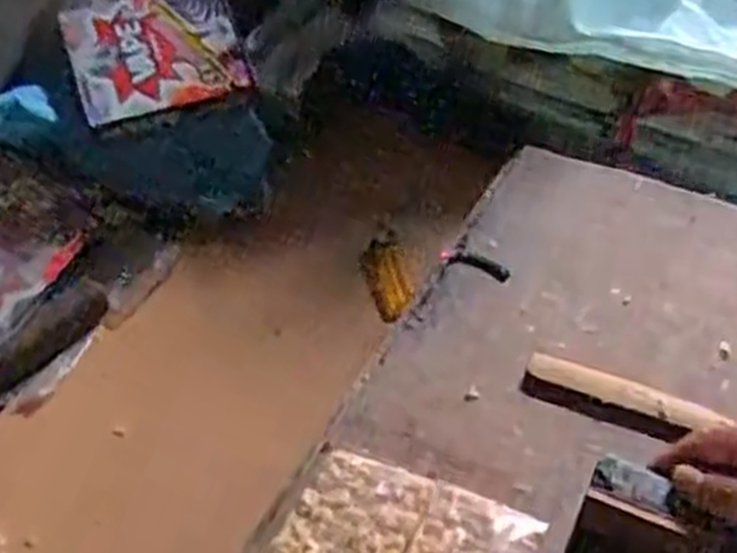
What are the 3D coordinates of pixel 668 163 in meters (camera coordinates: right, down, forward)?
(0.288, -0.108, 0.890)

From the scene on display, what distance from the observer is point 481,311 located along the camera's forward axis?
68.9 centimetres

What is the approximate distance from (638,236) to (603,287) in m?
0.067

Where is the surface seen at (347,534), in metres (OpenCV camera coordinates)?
(-0.010, 0.134, 0.515)

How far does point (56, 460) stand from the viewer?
0.670 metres

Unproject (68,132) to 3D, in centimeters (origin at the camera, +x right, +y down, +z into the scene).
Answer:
(-24.4, -11.9, 79.0)

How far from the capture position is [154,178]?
2.643 feet

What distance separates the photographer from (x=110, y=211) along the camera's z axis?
79.3 centimetres

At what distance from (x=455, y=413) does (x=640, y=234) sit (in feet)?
0.751

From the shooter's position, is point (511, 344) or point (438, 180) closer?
point (511, 344)

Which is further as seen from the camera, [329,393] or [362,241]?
[362,241]

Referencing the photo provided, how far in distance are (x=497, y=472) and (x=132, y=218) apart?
0.378m

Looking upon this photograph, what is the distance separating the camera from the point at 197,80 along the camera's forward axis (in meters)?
0.808

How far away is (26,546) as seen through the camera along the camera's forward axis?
62.8 cm

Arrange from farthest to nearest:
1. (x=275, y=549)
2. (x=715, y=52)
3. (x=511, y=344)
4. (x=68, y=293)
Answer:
(x=715, y=52)
(x=68, y=293)
(x=511, y=344)
(x=275, y=549)

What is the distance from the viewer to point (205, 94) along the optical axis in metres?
0.793

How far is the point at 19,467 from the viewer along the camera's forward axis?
666mm

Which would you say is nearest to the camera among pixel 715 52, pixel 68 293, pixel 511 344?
pixel 511 344

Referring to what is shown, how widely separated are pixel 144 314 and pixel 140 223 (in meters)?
0.080

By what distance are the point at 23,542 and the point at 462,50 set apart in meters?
0.557

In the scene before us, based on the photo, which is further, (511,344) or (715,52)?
(715,52)

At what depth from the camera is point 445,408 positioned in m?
0.629
